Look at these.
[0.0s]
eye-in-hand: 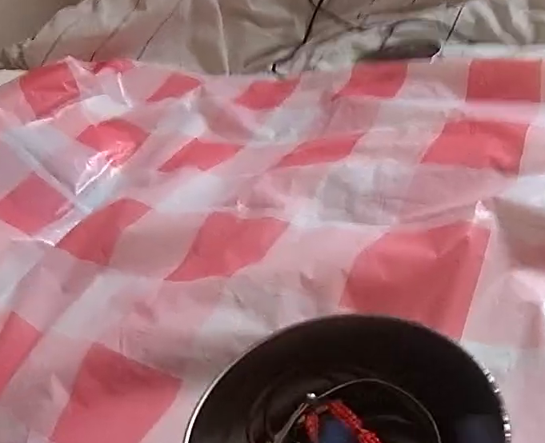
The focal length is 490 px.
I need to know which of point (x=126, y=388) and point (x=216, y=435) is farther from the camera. point (x=126, y=388)
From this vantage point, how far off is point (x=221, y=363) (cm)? 21.2
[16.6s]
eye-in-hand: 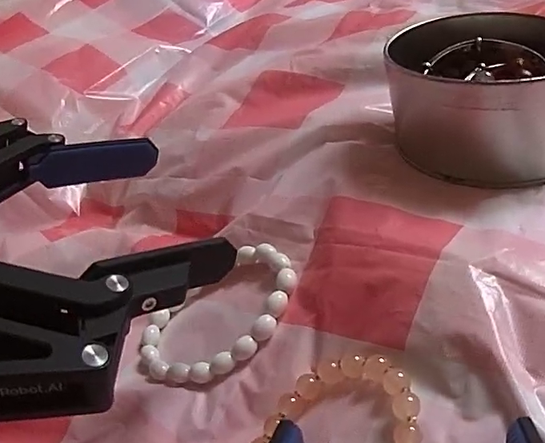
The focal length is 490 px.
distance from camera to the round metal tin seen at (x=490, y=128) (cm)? 17.5
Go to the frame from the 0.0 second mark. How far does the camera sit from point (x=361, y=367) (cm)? 16.5
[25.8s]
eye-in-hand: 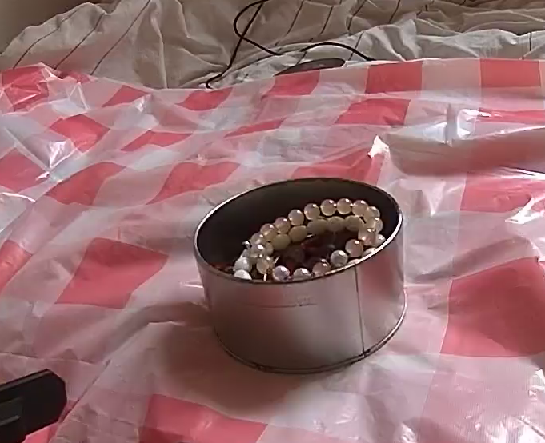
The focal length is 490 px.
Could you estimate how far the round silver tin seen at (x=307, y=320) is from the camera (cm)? 19.5
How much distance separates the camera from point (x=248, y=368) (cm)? 21.2
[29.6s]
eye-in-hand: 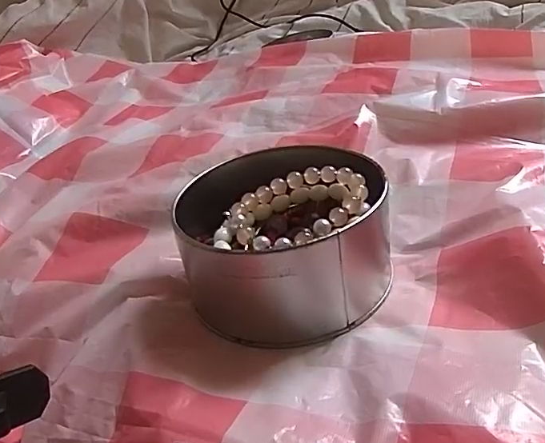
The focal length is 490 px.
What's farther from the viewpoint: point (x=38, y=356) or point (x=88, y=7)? point (x=88, y=7)
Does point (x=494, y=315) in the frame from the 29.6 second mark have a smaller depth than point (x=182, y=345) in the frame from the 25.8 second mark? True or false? true
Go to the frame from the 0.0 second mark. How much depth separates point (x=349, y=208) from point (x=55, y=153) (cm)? 15.3
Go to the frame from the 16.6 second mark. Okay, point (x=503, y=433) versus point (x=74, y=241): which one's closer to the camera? point (x=503, y=433)
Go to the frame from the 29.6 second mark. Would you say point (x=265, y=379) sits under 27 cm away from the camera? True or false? true
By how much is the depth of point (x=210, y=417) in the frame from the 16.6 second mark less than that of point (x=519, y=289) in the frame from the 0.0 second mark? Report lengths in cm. 2.8
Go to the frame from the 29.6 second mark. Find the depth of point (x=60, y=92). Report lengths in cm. 52.6
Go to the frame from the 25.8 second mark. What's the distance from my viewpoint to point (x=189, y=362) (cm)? 21.8
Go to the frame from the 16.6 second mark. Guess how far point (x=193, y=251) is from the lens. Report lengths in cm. 16.4
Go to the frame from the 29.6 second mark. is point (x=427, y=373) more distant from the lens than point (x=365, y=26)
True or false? false
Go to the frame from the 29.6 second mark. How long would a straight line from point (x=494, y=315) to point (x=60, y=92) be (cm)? 52.3
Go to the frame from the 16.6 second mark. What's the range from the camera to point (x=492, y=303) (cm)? 13.1
